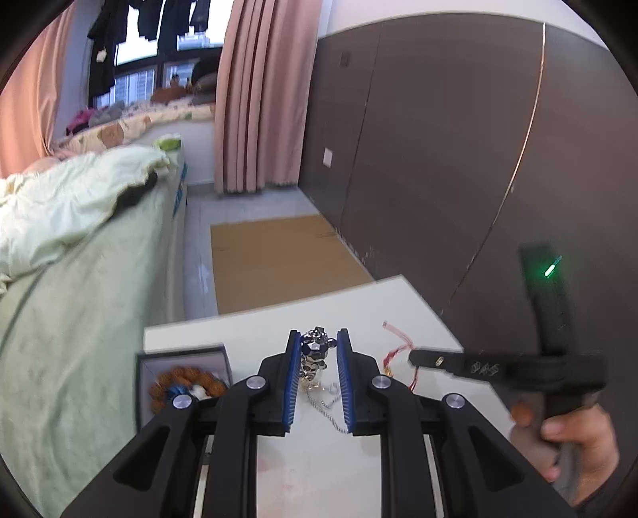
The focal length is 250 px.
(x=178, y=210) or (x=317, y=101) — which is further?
(x=317, y=101)

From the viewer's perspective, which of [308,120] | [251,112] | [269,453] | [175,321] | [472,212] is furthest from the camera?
[308,120]

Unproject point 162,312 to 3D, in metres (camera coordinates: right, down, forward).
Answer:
(-0.324, 0.082, 0.432)

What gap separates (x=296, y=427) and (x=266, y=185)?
1780mm

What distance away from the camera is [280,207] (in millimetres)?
1536

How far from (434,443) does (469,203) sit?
720 mm

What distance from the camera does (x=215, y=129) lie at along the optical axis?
121.5 cm

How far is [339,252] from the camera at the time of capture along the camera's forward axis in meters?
1.247

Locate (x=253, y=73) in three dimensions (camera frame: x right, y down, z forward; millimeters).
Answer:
(-376, -1157, 1028)

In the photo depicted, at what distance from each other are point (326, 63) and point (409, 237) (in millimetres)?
1182

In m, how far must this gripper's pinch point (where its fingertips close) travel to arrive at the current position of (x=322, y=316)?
0.228

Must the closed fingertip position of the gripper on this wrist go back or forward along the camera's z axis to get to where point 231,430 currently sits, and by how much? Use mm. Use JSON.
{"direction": "back", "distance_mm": 75}

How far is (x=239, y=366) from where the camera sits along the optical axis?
278mm

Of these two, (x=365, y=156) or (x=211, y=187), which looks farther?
(x=211, y=187)

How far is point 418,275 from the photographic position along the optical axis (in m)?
0.854

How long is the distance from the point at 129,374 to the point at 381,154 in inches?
41.48

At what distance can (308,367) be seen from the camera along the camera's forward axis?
12.3 cm

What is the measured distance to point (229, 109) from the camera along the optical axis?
3.796 ft

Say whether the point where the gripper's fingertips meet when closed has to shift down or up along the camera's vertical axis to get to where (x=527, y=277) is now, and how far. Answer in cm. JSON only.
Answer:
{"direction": "up", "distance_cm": 3.2}

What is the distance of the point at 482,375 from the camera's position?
0.385 feet

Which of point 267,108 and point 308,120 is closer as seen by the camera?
point 267,108

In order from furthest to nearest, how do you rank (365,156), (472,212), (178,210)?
(365,156), (178,210), (472,212)

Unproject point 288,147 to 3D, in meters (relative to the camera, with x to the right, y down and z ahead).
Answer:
(-0.206, -0.841, 1.484)

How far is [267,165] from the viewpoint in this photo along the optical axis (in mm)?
1535

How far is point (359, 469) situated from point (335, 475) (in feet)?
0.091

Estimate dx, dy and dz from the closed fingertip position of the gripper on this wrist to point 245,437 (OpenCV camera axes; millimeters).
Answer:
(-20, 10, -77)
